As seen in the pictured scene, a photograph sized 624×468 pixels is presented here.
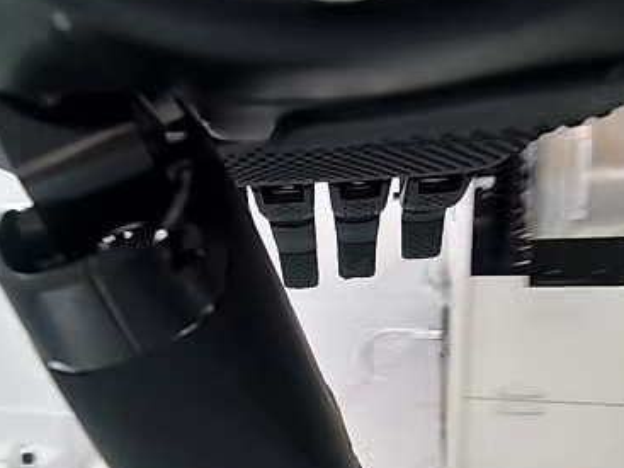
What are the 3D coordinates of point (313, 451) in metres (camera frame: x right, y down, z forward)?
(0.000, 0.031, 0.070)

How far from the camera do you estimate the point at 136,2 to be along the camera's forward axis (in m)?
0.04

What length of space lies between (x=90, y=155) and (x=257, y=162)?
0.101 feet

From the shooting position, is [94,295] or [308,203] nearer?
[94,295]

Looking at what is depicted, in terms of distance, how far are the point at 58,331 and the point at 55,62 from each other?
2.8cm

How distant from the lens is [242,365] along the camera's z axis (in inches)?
2.43

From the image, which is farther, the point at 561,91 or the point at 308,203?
the point at 308,203

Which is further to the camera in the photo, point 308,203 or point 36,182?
point 308,203

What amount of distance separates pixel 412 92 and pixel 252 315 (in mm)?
31

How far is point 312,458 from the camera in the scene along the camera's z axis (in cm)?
6.9

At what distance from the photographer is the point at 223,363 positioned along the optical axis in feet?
0.20

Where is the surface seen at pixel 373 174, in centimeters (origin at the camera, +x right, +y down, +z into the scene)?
(1.1, -1.1, 9.7)

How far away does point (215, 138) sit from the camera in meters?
0.06

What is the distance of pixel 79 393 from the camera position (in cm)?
6.0

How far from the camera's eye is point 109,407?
6.0cm

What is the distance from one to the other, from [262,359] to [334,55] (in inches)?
1.40

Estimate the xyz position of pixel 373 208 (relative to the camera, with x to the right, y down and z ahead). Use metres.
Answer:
(0.017, -0.007, 0.150)

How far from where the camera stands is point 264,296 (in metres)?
0.07

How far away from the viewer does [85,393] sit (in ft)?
0.19
